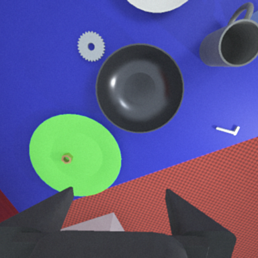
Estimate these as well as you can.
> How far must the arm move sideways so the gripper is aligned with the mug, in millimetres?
Right 217 mm.
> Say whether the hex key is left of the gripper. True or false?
False.
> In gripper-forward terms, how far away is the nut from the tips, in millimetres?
319 mm.
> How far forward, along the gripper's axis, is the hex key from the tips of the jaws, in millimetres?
309 mm.
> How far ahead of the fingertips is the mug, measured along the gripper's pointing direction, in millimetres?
304 mm.
